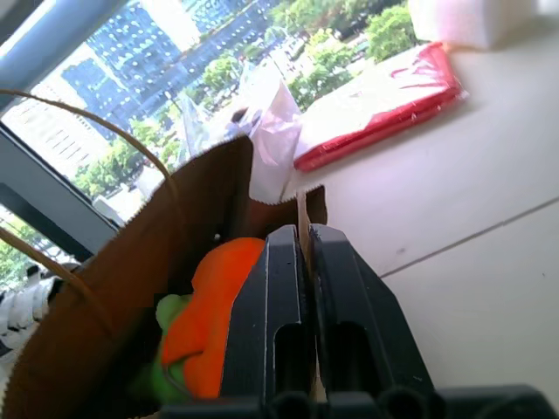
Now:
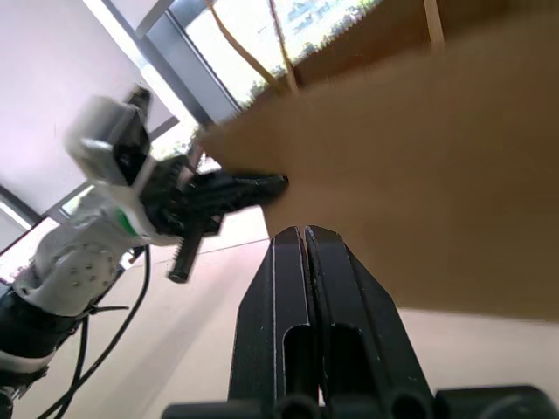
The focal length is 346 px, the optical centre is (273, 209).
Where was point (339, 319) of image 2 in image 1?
on the gripper
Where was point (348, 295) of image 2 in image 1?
on the gripper
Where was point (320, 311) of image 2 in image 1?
on the gripper
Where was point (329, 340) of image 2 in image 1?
on the gripper
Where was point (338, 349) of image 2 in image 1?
on the gripper
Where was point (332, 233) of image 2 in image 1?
on the gripper
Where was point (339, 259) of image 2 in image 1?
on the gripper
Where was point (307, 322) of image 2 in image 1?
on the gripper
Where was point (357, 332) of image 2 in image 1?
on the gripper
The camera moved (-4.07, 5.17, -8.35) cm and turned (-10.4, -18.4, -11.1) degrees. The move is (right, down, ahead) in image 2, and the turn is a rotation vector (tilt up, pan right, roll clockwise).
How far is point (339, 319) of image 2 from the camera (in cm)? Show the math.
Same point in image 1: it moves with the camera, so can't triangulate
Estimated depth ≈ 6.2 cm
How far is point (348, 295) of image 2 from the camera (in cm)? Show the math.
Same point in image 1: it moves with the camera, so can't triangulate
Estimated depth ≈ 6.7 cm
